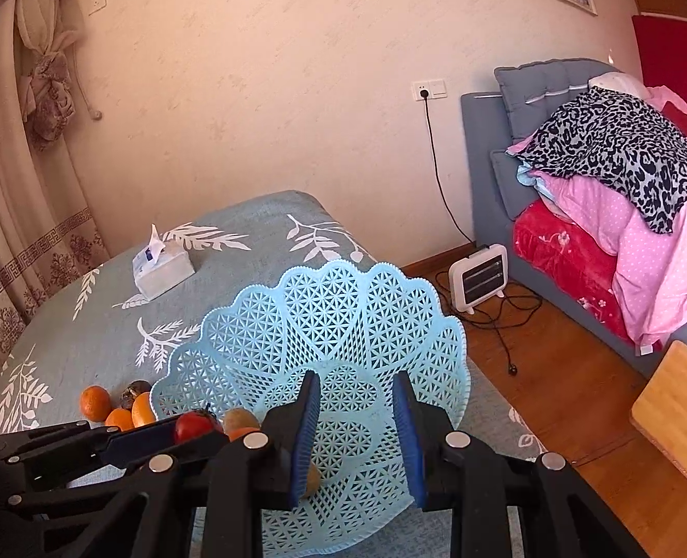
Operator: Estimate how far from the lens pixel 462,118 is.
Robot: Roughly 1320 millimeters from the viewpoint.
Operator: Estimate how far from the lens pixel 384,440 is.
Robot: Roughly 178 millimeters from the viewpoint.
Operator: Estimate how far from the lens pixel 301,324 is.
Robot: Roughly 264 millimeters from the viewpoint.
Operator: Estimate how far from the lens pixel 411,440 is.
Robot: Roughly 80 millimeters from the viewpoint.
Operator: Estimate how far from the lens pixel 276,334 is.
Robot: Roughly 263 millimeters from the viewpoint.
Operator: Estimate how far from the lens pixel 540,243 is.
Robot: Roughly 1120 millimeters from the viewpoint.
